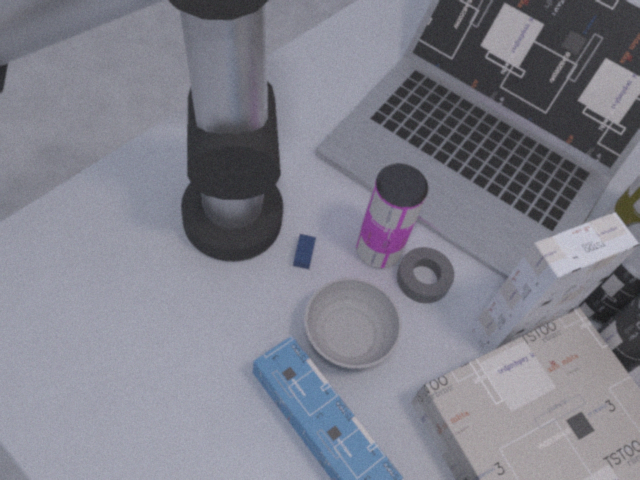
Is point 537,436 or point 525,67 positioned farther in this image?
point 525,67

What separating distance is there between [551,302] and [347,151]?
12.47 inches

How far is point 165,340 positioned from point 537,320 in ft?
1.24

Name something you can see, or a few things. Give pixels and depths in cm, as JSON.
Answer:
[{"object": "block", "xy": [304, 251], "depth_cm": 76.9}]

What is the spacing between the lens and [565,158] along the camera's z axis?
88.1 centimetres

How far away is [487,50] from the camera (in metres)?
0.89

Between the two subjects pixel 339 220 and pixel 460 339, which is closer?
pixel 460 339

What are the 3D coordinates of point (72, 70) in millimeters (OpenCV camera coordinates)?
(-637, -436, 1783)

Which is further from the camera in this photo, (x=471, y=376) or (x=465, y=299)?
(x=465, y=299)

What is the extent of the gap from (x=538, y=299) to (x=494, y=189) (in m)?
0.25

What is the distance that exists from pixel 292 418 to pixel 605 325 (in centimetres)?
33.9

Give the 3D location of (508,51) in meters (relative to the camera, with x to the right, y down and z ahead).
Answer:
(0.240, -0.240, 0.883)

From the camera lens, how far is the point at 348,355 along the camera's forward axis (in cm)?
72.2

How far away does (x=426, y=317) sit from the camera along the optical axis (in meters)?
0.76

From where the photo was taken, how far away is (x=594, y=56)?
0.84 meters

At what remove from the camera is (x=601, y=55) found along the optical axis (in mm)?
839

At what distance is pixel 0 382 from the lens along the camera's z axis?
0.67 m

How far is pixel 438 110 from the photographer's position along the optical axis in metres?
0.90
